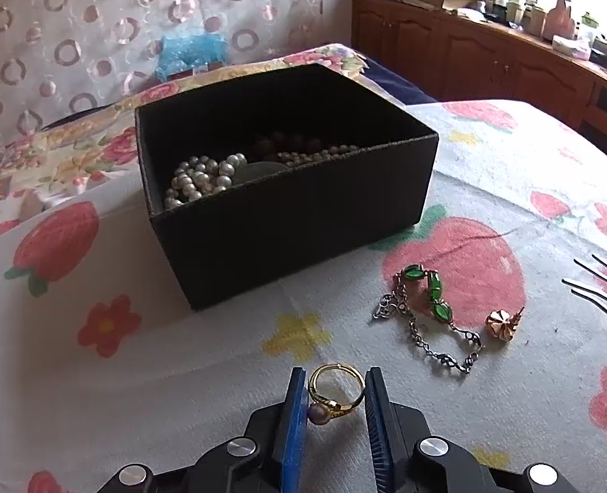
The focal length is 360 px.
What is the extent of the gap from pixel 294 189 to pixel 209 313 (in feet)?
0.220

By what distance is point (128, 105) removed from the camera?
1.090 metres

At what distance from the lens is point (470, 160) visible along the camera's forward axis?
0.241m

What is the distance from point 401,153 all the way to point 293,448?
0.122m

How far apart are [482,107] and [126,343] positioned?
0.372 metres

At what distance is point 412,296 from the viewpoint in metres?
0.157

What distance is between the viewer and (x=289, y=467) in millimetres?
73

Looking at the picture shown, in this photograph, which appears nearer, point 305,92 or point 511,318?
point 511,318

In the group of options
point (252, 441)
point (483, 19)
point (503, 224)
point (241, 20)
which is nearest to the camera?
point (252, 441)

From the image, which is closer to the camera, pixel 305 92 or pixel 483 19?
pixel 305 92

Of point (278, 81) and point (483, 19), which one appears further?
point (483, 19)

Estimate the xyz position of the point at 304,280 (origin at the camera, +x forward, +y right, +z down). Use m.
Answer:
(0.167, 0.001, 0.016)

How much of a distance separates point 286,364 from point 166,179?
14.9 cm

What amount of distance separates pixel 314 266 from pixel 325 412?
73mm

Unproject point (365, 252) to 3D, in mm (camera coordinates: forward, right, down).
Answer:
(177, 31, 3)

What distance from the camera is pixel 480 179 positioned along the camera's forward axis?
0.733 feet

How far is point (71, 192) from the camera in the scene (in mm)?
720

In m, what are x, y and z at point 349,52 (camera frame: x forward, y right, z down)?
(1.217, 0.157, -0.744)

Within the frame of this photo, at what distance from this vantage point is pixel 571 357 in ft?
0.415

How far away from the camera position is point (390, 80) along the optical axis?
110.7cm

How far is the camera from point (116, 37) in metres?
1.450

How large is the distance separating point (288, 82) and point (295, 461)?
22.2 cm

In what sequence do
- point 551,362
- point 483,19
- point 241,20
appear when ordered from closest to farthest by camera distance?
point 551,362 < point 483,19 < point 241,20
